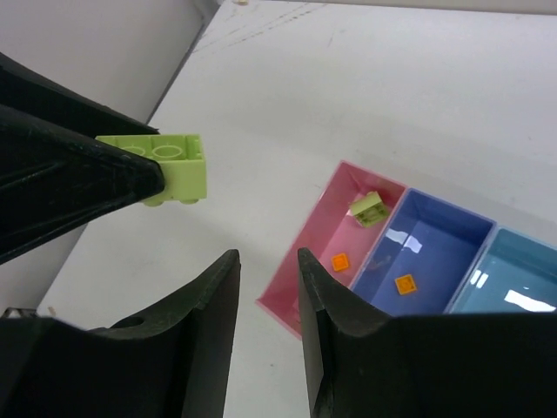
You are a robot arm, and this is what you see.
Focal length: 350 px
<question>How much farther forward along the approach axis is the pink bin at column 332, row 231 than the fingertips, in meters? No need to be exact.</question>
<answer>~0.15 m</answer>
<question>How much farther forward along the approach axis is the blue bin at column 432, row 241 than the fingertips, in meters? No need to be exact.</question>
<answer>~0.12 m</answer>
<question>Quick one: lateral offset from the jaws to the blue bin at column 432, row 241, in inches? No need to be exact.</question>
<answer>6 in right</answer>
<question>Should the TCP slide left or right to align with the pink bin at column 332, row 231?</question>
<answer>right</answer>
